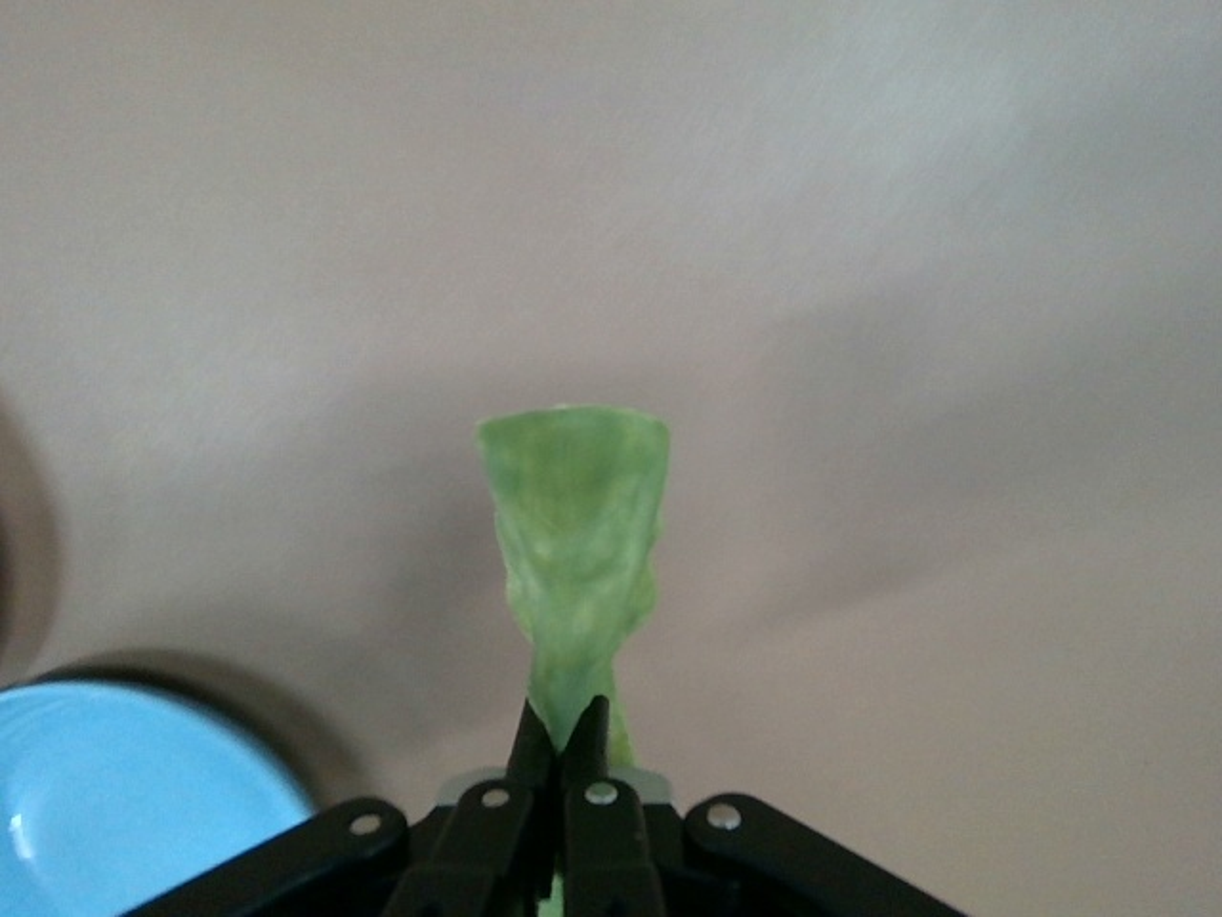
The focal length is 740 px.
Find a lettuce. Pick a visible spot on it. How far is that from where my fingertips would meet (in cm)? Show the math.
Where the fingertips would meet: at (566, 730), depth: about 16.4 cm
Lettuce: at (569, 558), depth: about 14.3 cm
Forward = object depth - fingertip depth = 14.3 - 16.4 = -2.1 cm
Right of the fingertips: about 0.2 cm
Down from the fingertips: about -4.1 cm
Distance = sqrt(forward^2 + right^2 + down^2) = sqrt((-2.1)^2 + 0.2^2 + (-4.1)^2) = 4.6 cm
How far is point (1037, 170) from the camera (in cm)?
26.4
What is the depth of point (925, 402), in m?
0.285
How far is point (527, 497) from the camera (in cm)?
14.6
